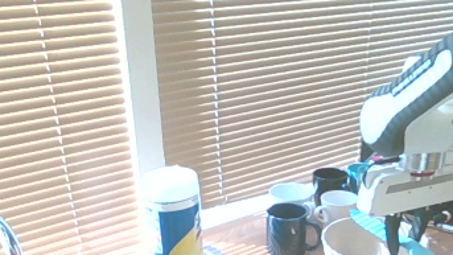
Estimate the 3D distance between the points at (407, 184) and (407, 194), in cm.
1.8
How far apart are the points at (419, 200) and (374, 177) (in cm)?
10.5
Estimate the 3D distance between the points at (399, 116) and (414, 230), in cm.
34.0
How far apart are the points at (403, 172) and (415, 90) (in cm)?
24.2
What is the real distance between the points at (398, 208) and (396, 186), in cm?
3.8
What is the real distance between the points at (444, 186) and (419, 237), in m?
0.10
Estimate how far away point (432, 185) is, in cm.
86.3
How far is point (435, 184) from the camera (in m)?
0.86
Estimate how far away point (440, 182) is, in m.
0.87
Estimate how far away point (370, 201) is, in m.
0.83
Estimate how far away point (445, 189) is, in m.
0.88
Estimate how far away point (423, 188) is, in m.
0.86
